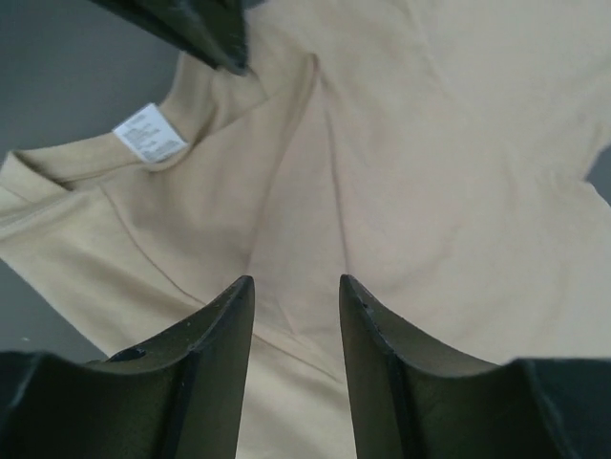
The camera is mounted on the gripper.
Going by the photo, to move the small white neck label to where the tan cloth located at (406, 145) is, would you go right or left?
right
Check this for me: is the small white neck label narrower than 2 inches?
yes
